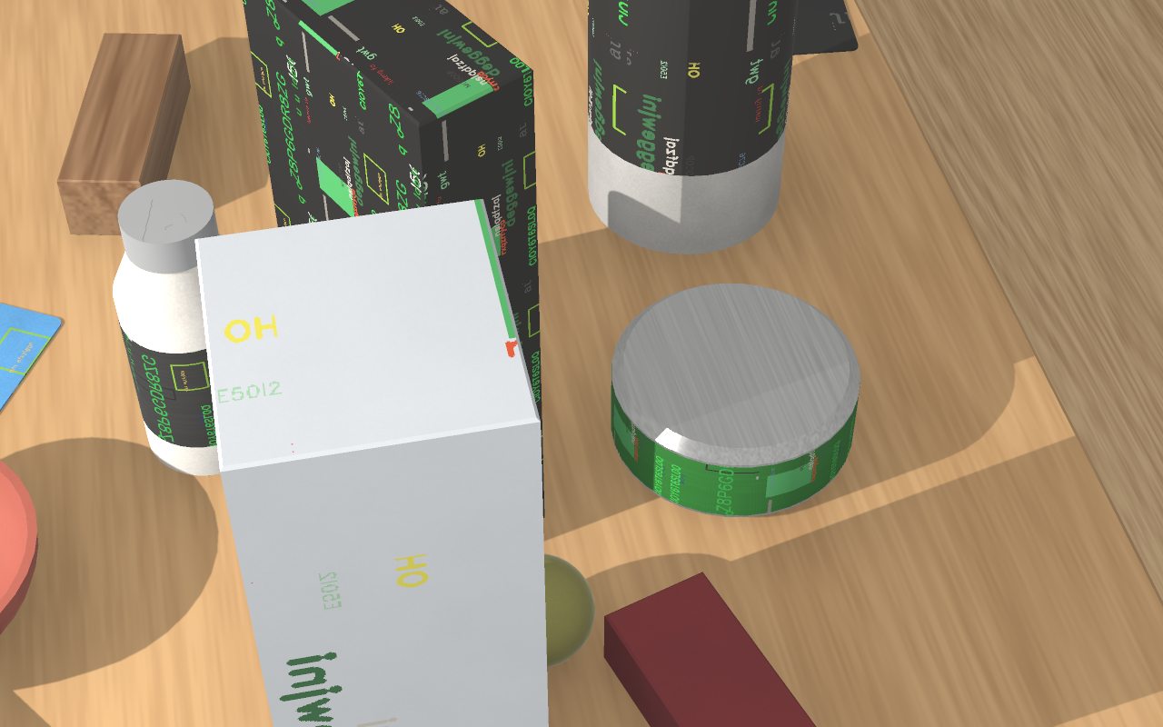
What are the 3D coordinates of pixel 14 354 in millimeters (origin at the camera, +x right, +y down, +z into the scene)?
(-207, -3, 729)

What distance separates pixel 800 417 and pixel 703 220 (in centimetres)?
12.0

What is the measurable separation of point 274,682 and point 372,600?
3.7 centimetres

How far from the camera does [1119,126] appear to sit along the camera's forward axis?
177.2 centimetres

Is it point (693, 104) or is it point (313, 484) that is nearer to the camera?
point (313, 484)

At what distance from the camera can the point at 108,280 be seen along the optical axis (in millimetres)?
757

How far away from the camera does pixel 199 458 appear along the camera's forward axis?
2.244 ft

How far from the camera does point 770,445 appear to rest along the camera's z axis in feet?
2.14

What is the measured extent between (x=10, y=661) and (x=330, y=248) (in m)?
0.24

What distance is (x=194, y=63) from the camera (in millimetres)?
846

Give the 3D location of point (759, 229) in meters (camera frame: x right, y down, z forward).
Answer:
(0.069, -0.052, 0.773)

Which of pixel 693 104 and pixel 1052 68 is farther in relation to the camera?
pixel 1052 68

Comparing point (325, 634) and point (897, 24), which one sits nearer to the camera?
point (325, 634)

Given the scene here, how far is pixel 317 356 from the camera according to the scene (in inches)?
17.48

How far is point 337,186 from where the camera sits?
0.58 meters

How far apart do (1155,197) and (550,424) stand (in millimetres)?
1133

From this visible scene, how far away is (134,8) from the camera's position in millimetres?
872
